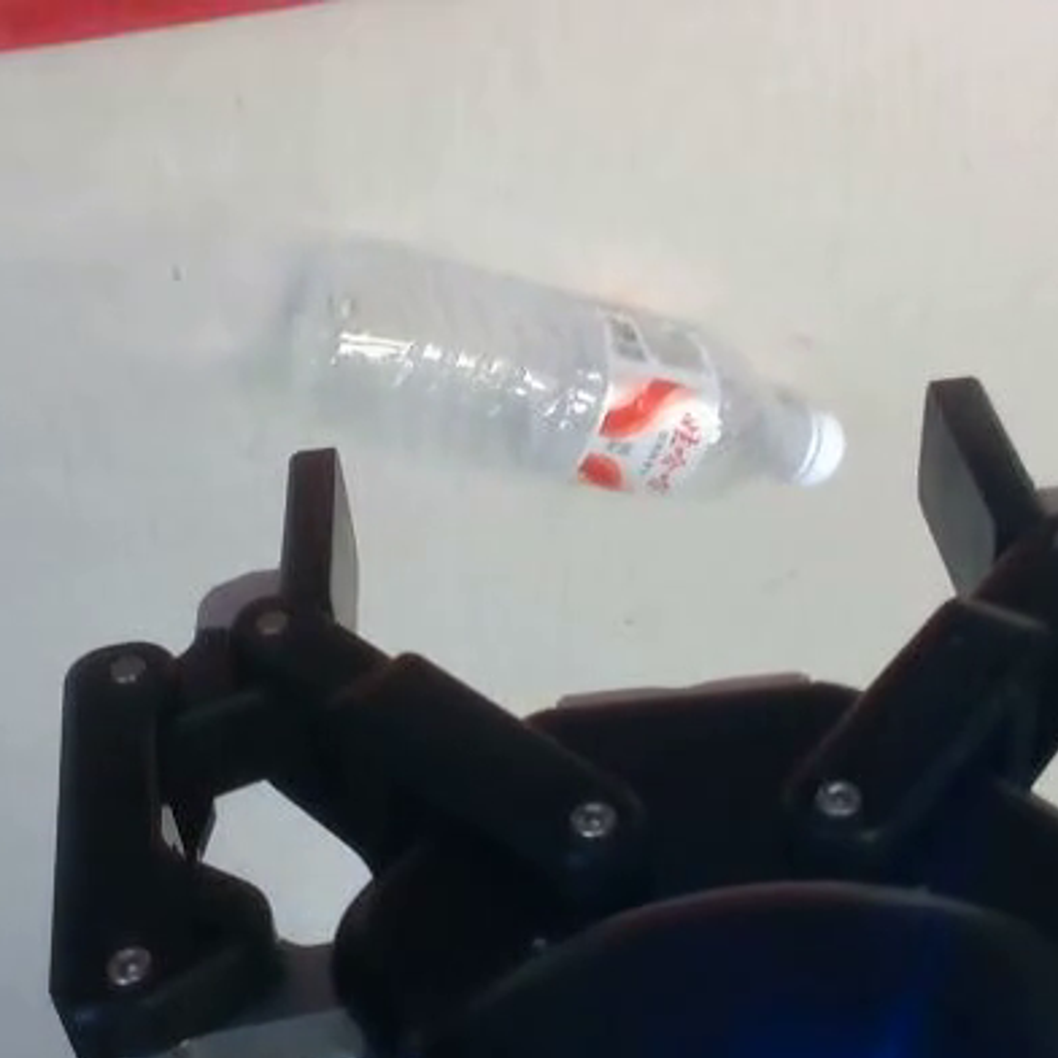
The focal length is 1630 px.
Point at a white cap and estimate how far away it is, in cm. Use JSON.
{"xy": [824, 452], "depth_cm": 66.5}
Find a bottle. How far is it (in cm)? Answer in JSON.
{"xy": [430, 352], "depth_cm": 58.2}
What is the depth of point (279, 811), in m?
0.839
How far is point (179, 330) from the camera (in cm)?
62.7
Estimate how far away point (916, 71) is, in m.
0.600
